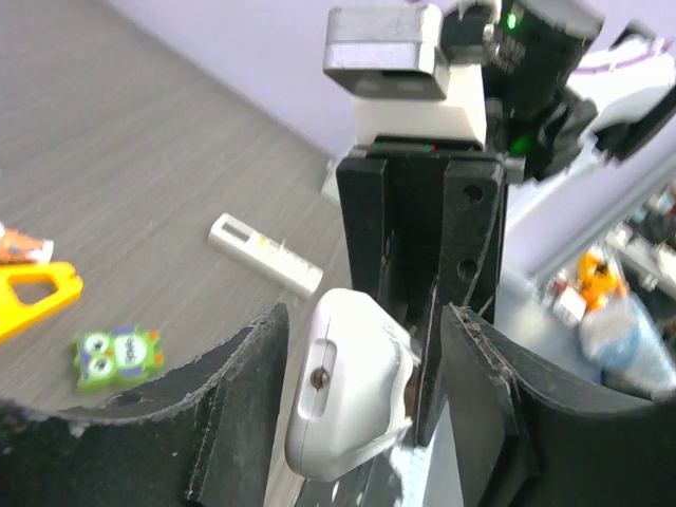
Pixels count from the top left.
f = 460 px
**Question:** Tell me the distance from the viewpoint to the green owl toy at 116,356.
[A] 424mm [B] 718mm
**Answer:** A

**Question:** Between point 352,451 and point 123,81, which is further from where the shot was taken?
[A] point 352,451 [B] point 123,81
**Answer:** B

**Question:** Need depth of point 115,251 from the camera.
[A] 55mm [B] 244mm [C] 116mm [D] 515mm
**Answer:** D

**Question:** I need to know which is nearer the camera, point 298,118 or point 182,316.
[A] point 298,118 [B] point 182,316
**Answer:** B

**Question:** From this vantage point, how far off is point 362,432?
[A] 62mm [B] 114mm
**Answer:** B

